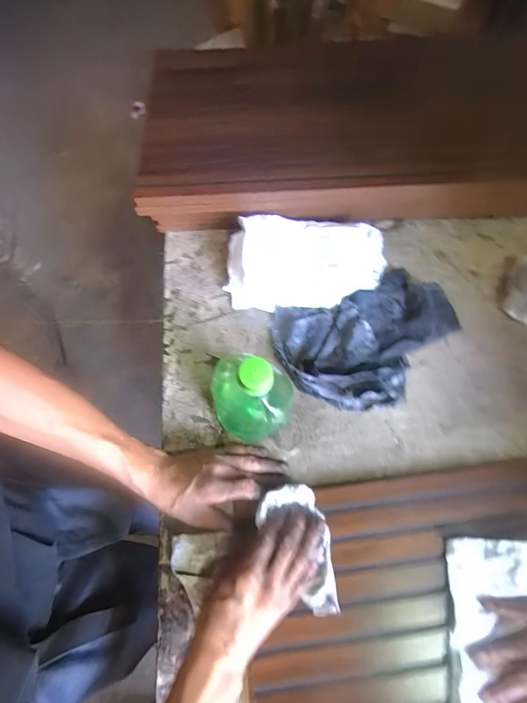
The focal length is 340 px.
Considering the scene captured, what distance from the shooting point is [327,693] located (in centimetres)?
32.7

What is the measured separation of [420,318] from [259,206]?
0.291 meters

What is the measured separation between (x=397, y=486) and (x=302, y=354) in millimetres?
214

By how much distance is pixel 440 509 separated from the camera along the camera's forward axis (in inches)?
15.43

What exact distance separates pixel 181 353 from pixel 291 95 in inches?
20.06

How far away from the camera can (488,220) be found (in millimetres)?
577

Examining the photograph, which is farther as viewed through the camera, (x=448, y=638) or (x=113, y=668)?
(x=113, y=668)

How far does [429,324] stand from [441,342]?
0.119 ft

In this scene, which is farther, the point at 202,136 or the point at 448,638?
the point at 202,136

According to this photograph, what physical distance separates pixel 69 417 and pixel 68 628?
235 millimetres

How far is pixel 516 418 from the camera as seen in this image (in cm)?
44.7

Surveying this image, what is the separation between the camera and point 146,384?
1.181 m

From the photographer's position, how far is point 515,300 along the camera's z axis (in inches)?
19.86

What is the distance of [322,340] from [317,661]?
0.378 metres

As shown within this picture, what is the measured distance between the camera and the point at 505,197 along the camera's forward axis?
0.540 metres

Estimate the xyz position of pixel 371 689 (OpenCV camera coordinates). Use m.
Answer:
(0.110, 0.347, 0.326)

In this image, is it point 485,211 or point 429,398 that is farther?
point 485,211

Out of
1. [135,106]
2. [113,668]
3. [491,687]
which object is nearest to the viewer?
[491,687]

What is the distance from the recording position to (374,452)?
437mm

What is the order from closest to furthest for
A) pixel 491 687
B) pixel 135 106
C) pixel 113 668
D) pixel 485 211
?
pixel 491 687 → pixel 113 668 → pixel 485 211 → pixel 135 106

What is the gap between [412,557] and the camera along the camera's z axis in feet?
1.236

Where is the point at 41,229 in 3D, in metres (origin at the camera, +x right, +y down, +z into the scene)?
(-1.127, -0.612, 1.775)

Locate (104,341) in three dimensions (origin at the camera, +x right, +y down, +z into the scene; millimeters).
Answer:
(-668, -36, 1440)
